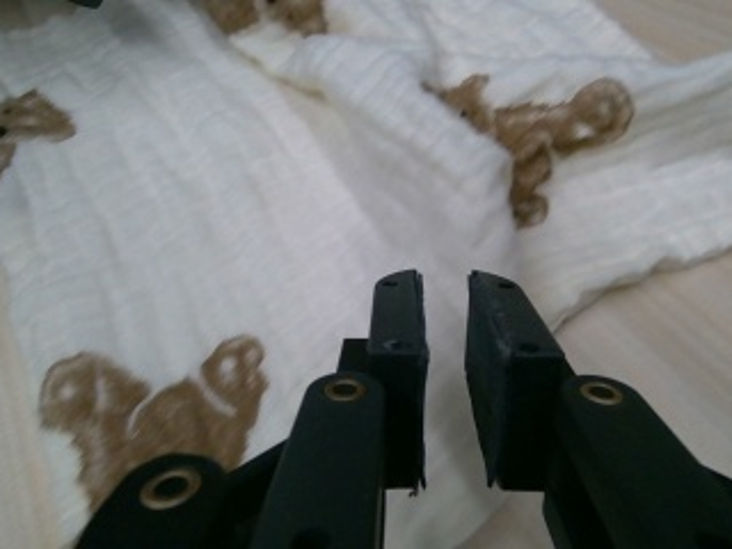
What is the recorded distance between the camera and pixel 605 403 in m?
0.065

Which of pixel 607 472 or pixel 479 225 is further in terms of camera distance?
pixel 479 225

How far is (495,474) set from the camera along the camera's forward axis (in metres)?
0.076

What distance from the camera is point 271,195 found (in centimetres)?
18.0

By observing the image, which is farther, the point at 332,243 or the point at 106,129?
the point at 106,129

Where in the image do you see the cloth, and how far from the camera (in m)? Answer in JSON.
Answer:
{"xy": [193, 195], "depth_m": 0.184}

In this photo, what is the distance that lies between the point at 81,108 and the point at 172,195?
0.069 metres

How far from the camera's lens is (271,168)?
0.186m

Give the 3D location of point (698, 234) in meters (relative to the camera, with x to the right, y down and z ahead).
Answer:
(0.109, -0.013, 0.156)

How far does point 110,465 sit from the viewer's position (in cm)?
13.8

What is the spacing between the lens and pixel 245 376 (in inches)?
5.81

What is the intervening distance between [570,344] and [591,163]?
71 mm

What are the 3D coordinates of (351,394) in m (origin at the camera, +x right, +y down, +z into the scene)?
(-0.002, 0.017, 0.072)

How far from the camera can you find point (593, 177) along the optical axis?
171mm

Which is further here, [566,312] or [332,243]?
[332,243]

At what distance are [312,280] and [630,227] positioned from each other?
106 millimetres

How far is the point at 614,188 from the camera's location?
0.168 meters

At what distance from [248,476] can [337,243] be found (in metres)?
0.110
